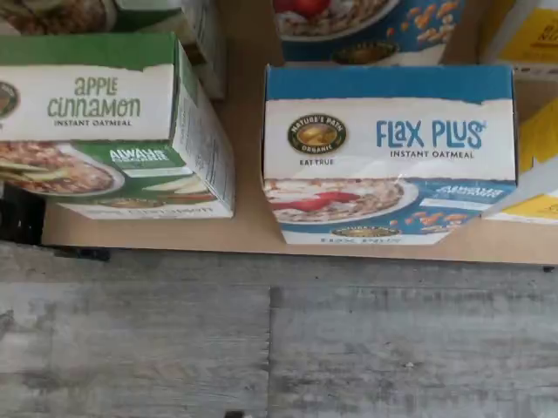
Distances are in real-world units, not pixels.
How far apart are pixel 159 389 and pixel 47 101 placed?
1.122ft

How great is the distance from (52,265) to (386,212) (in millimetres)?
388

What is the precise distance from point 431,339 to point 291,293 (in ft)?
0.47

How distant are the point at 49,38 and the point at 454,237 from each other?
0.34 meters

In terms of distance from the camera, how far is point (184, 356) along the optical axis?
52.9cm

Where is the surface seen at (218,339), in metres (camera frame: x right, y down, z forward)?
(-0.068, 0.121, 0.529)

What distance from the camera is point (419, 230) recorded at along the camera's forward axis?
1.189 feet

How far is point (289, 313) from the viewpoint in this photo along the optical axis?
1.728 feet

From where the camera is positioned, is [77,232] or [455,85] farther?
[77,232]

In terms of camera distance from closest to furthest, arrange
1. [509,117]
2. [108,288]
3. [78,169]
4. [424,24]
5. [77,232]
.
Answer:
[509,117] → [78,169] → [424,24] → [77,232] → [108,288]

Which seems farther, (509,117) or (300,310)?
(300,310)

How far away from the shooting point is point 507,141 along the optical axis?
0.25 meters

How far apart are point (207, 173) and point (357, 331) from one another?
25.4 cm

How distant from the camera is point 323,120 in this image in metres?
0.26

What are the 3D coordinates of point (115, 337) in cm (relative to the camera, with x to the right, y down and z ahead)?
(-17.4, 12.1, 53.8)

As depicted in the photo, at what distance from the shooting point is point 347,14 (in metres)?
0.34

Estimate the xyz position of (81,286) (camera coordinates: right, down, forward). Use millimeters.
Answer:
(-212, 71, 548)

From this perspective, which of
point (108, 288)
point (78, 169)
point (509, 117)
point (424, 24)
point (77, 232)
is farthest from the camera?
point (108, 288)

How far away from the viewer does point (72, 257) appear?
50.6cm

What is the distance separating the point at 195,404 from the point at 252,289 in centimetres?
12.5

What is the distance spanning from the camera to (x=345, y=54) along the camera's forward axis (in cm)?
39.1

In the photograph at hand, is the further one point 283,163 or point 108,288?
point 108,288

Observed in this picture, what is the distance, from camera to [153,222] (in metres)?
0.47
